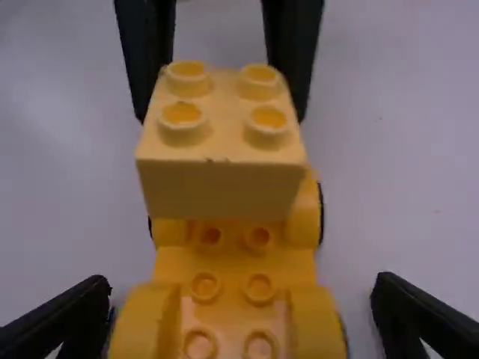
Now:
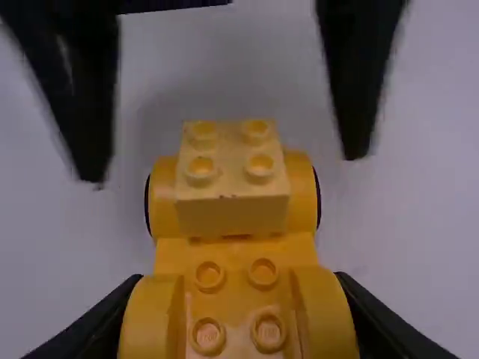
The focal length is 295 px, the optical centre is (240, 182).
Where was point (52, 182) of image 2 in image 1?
[66, 193]
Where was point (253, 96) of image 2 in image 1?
hidden
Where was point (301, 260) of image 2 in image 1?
moved
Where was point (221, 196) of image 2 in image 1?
moved
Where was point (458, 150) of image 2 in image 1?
[466, 153]
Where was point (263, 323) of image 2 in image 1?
moved
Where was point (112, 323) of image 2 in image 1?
on the gripper
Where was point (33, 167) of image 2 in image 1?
[44, 179]
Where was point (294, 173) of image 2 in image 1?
moved
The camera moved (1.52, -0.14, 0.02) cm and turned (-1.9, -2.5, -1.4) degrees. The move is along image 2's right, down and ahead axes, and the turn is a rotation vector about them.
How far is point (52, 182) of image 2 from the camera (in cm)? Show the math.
Same point in image 1: (66, 193)
Lens distortion: small
Corrected for the turn = (66, 193) rotated by (1.9, 2.5, 1.4) degrees = (83, 179)
Disparity in x = 83 - 52 = 31 px
Pixels from centre = 83 - 240 = -157 px
Depth = (focal length · move right - pixels from centre · move ahead) / disparity = (295 · 1.52 - (-157) · 0.02) / 31 = (448.4 - (-3.14)) / 31 = 451.54 / 31 = 14.6 cm
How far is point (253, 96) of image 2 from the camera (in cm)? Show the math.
Same point in image 1: hidden, so can't triangulate
Depth by eye ≈ 18.2 cm
